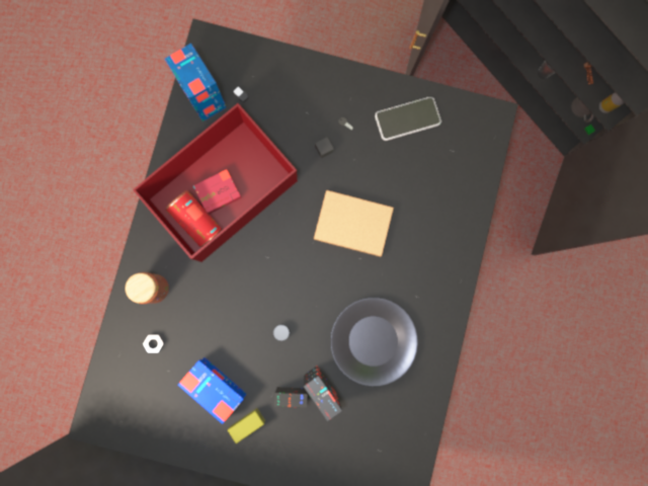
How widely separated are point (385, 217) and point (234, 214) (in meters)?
0.360

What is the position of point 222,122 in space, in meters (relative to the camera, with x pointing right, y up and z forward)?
(-0.229, 0.272, 1.263)

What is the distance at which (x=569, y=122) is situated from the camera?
2.174 metres

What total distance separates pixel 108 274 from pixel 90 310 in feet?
0.510

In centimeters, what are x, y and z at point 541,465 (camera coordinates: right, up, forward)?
(85.9, -87.9, 221.9)

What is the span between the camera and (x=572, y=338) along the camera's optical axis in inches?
89.44

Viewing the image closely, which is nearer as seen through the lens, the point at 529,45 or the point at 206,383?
the point at 206,383

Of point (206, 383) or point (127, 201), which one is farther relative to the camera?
point (127, 201)

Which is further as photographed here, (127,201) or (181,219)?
(127,201)

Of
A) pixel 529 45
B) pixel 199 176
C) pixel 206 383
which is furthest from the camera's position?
pixel 529 45

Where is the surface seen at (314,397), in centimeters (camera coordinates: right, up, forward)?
(-2.0, -31.3, 113.8)

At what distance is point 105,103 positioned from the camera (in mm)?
2310

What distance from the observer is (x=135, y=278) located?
3.958 ft

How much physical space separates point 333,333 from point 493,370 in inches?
46.75

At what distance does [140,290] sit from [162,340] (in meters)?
0.161

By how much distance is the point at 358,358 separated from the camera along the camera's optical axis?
1.318 meters

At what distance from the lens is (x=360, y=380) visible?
1300 mm

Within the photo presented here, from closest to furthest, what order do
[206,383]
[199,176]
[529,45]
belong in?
[206,383] < [199,176] < [529,45]

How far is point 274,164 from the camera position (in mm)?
1358

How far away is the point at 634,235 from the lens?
1578 mm

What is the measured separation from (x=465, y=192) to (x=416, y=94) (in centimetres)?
27.1

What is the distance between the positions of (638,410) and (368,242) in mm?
1627

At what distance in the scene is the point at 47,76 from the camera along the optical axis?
2.314m
